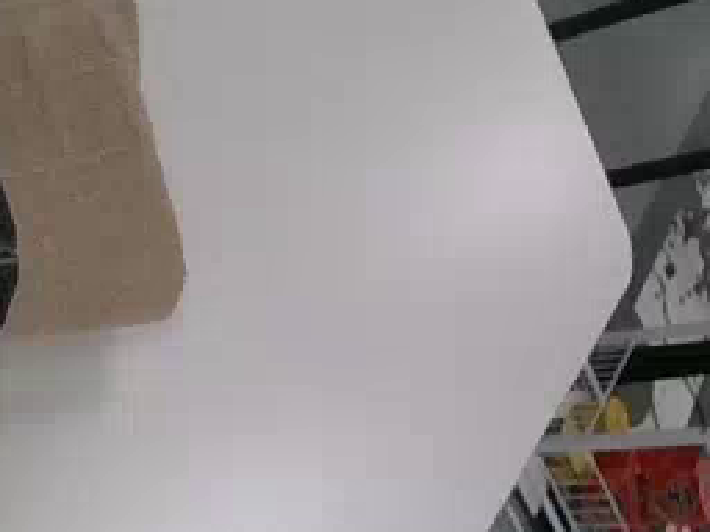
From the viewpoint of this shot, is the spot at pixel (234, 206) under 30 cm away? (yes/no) no
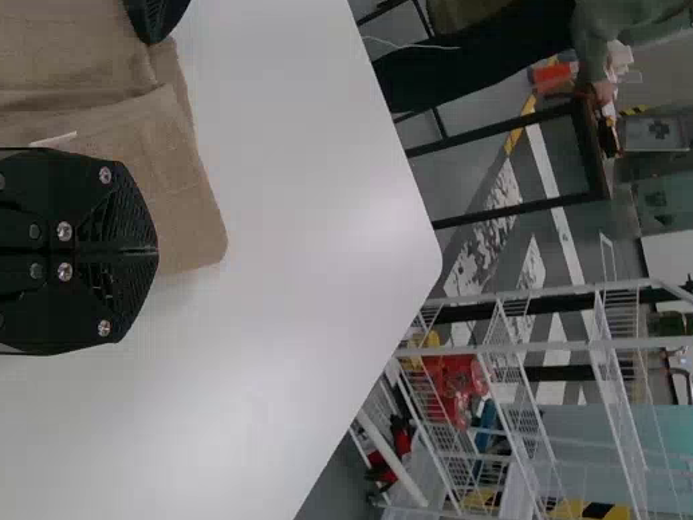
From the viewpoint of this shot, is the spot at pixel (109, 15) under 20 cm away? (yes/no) no
